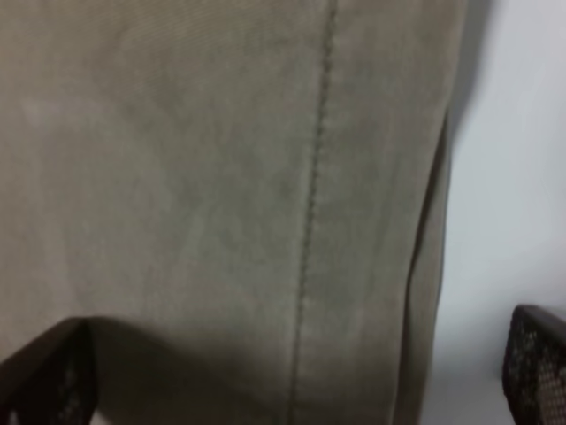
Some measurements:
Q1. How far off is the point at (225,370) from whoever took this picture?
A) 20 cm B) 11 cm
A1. B

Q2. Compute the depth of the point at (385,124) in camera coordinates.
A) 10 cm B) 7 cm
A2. A

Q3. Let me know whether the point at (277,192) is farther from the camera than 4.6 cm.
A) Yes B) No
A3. A

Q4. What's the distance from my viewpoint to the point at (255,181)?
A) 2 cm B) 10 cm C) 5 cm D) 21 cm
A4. B

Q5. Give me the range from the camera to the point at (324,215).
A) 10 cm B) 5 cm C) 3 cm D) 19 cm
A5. A

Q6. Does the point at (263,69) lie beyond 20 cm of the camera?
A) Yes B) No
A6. B

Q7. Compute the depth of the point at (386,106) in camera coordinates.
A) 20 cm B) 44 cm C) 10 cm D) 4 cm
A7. C

